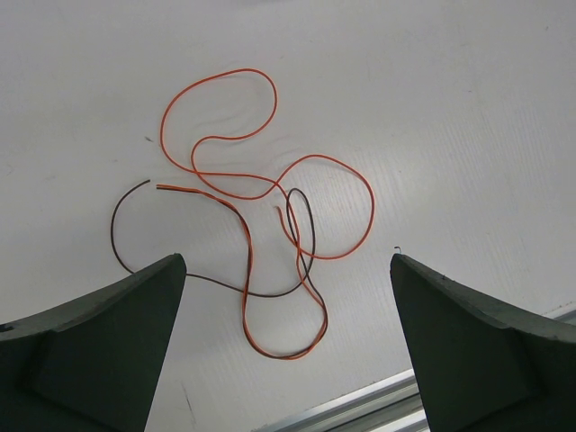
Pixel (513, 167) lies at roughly 320mm from the camera.
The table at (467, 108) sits 314mm from the camera.
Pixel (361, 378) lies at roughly 320mm from the camera.
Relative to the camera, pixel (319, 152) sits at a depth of 308mm.
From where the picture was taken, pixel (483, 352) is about 76mm away.
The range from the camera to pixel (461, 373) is 86mm.
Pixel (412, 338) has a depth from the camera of 121mm.
